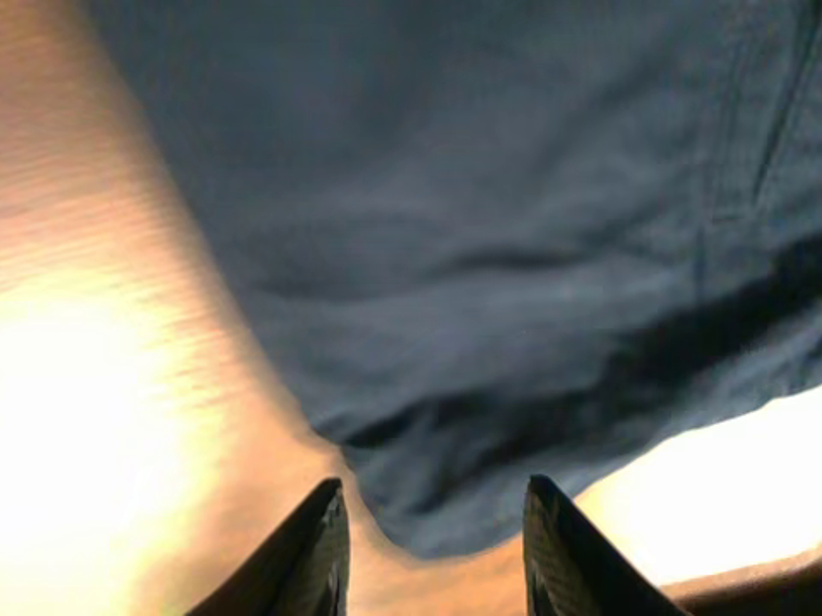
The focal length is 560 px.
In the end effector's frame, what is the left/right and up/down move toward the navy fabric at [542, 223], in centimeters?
2.8 cm to the right; 2.6 cm up

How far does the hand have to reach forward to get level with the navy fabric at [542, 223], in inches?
3.0 in

